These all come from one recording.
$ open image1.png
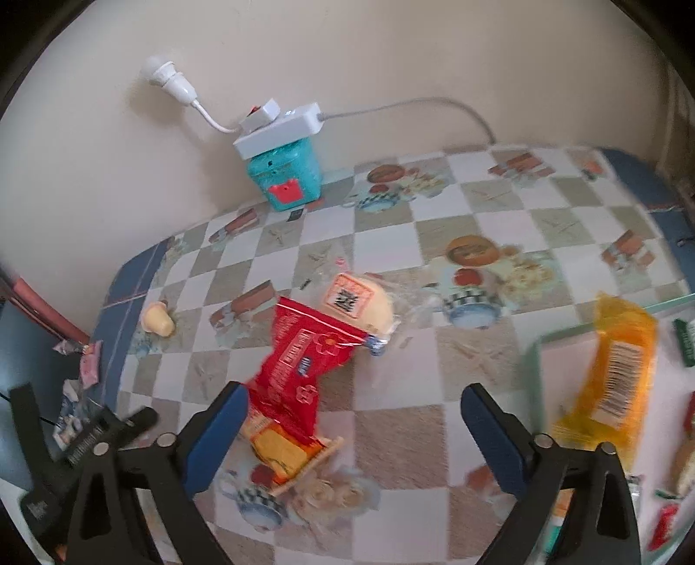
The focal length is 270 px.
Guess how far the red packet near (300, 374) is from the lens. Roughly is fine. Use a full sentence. The red packet near (300, 374) is at a depth of 6 inches.
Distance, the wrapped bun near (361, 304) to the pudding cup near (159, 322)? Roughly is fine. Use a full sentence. A string stretched from the wrapped bun near (361, 304) to the pudding cup near (159, 322) would measure 11 inches.
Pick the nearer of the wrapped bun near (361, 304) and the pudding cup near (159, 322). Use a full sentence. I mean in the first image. In the depth comparison of the wrapped bun near (361, 304) and the pudding cup near (159, 322), the closer one is the wrapped bun.
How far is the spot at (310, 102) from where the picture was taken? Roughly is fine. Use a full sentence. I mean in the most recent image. The distance from the camera to the spot at (310, 102) comes out to 11 inches.
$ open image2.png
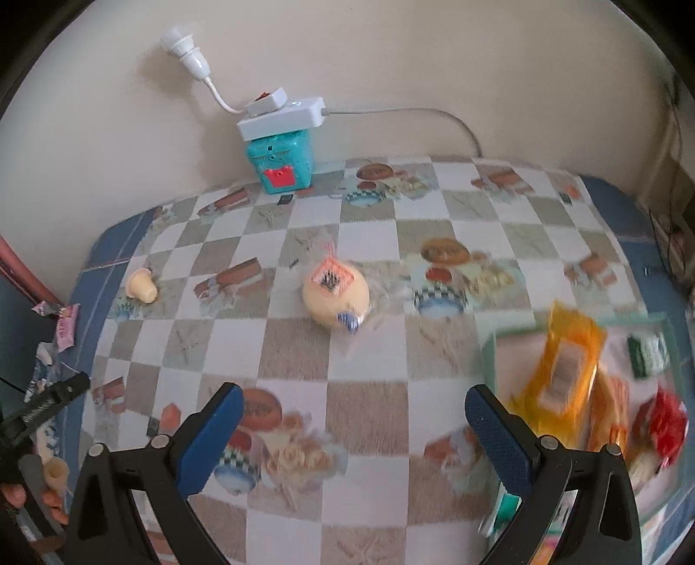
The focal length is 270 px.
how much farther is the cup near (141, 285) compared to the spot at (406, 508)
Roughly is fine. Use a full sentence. The additional distance from the camera to the cup near (141, 285), beyond the spot at (406, 508), is 5 inches.
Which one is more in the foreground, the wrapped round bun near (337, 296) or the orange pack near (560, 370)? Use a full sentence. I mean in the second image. Between the wrapped round bun near (337, 296) and the orange pack near (560, 370), the one closer to the camera is the orange pack.
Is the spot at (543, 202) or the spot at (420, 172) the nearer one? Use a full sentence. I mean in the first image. Between the spot at (543, 202) and the spot at (420, 172), the one more in the foreground is the spot at (543, 202).
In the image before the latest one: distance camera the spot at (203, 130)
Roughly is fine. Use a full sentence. Relative to the camera, the spot at (203, 130) sits at a depth of 11 inches.
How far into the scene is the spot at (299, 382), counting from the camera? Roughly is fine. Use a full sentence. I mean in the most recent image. Relative to the camera, the spot at (299, 382) sits at a depth of 9 inches.
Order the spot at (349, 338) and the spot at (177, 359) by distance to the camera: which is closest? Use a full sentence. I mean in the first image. When the spot at (349, 338) and the spot at (177, 359) are compared by distance to the camera, the closer is the spot at (349, 338).
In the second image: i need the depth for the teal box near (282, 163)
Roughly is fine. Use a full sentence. Relative to the camera, the teal box near (282, 163) sits at a depth of 12 inches.
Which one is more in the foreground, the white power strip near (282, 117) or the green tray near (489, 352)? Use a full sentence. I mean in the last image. Of the white power strip near (282, 117) and the green tray near (489, 352), the shallower in depth is the green tray.
